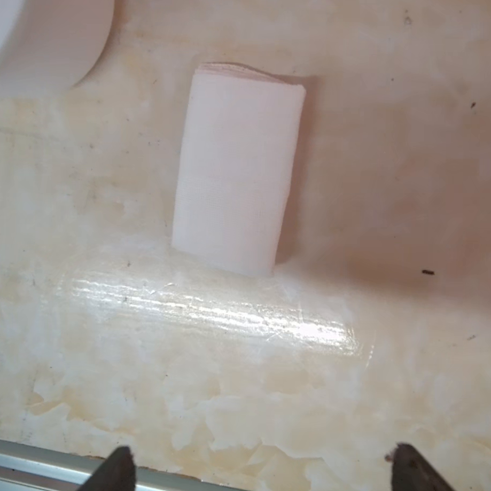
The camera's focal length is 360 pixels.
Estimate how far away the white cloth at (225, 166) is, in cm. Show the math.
Real size ≈ 5.0 cm
Opposite edges: (180, 159), (290, 178)
Apparent size = sqrt((290 - 180)^2 + (178 - 159)^2) = 112 px
Depth = focal length * real size / apparent size = 360 * 5.0 / 112 = 16.1 cm
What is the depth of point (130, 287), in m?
0.180
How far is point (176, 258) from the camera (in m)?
0.174
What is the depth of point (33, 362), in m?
0.195
